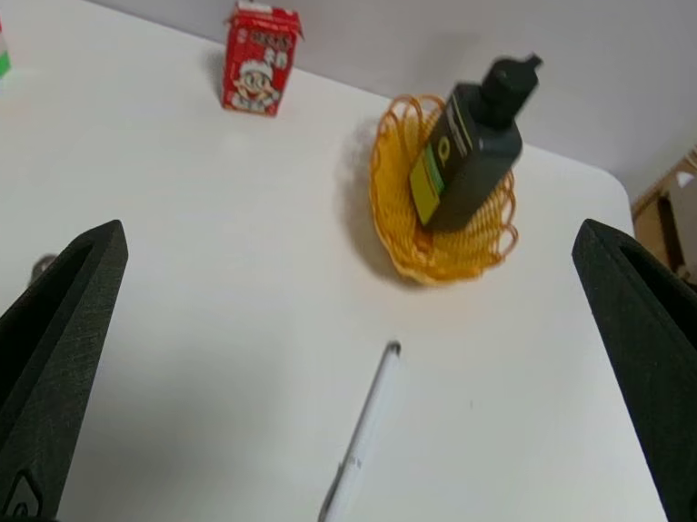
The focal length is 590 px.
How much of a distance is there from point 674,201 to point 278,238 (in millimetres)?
1497

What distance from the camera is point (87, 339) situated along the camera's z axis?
0.095 meters

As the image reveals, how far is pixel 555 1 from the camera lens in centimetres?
48.1

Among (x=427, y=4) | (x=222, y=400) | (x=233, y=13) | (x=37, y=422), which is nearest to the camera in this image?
(x=37, y=422)

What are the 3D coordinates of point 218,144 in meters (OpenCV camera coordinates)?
(-0.108, -0.096, 0.480)

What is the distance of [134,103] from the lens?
0.480 meters

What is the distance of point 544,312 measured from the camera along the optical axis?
47.8 centimetres

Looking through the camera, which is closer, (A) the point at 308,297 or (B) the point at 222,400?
(B) the point at 222,400

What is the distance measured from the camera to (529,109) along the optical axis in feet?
1.852

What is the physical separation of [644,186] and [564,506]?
36.7cm

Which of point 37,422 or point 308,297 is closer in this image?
point 37,422

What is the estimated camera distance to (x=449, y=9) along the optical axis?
19.57 inches

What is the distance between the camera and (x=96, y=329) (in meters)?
0.099

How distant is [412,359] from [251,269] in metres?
0.131

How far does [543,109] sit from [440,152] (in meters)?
0.184

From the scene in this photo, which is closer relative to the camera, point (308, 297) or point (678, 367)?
point (678, 367)

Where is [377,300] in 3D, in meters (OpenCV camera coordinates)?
(0.020, 0.029, 0.437)

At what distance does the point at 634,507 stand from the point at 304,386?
232mm

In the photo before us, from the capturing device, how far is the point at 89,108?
1.524 ft

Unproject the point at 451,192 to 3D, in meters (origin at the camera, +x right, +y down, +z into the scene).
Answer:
(0.071, -0.049, 0.425)

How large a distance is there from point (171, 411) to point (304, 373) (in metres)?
0.089

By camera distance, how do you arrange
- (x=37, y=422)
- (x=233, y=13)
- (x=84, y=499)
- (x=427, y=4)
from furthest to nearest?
(x=427, y=4)
(x=233, y=13)
(x=84, y=499)
(x=37, y=422)

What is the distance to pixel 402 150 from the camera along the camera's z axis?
0.499 m
